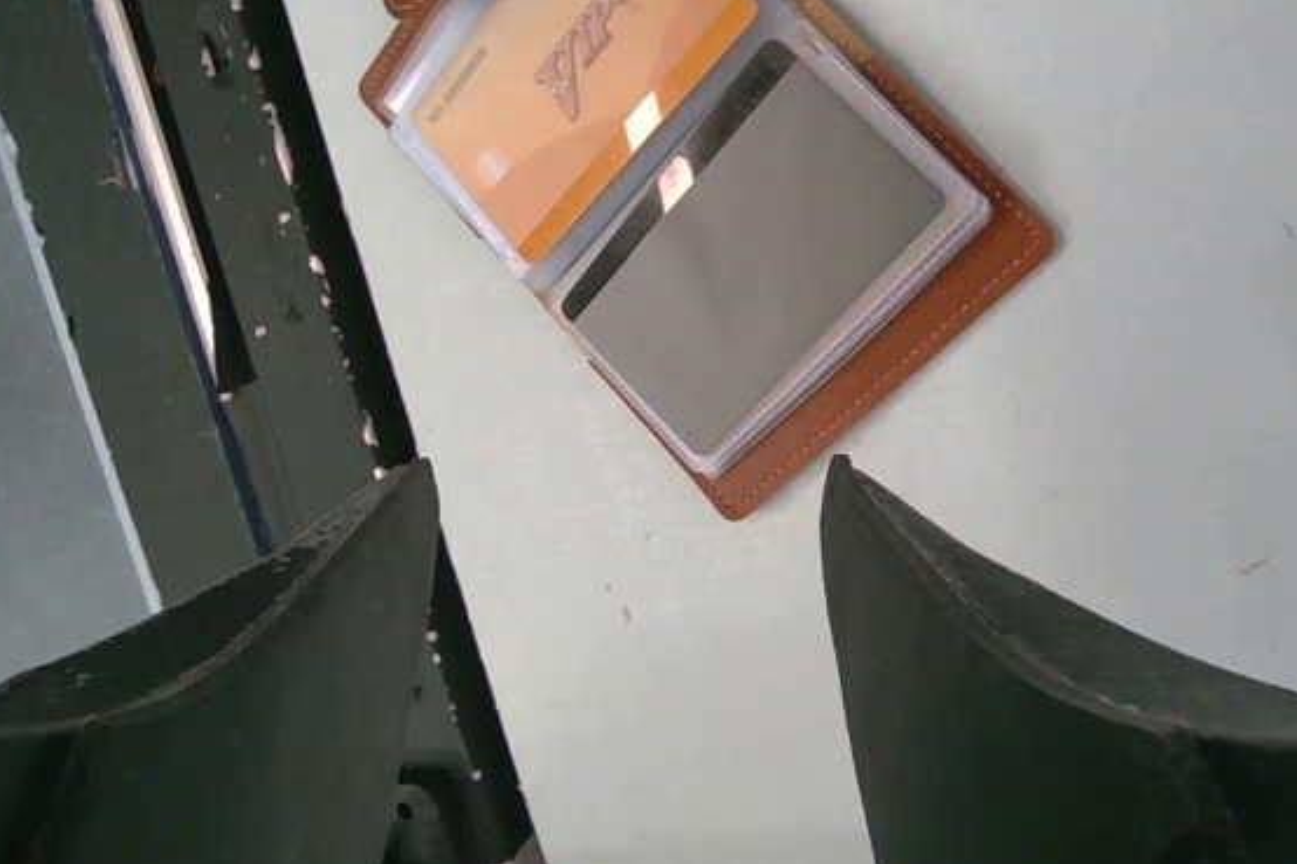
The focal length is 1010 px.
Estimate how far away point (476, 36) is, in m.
0.25
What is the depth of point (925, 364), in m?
0.23
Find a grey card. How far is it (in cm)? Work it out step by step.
Location: (797, 197)
Opposite edges: (618, 376), (862, 120)
Span in pixels = sqrt((862 - 618)^2 + (376 - 120)^2) = 354 px
Real span: about 8.5 cm
Distance from the camera = focal length * real span / span in pixels = 1010 * 8.5 / 354 = 24.3 cm
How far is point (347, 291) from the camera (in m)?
0.30
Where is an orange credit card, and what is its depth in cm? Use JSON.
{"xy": [616, 15], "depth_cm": 23.5}
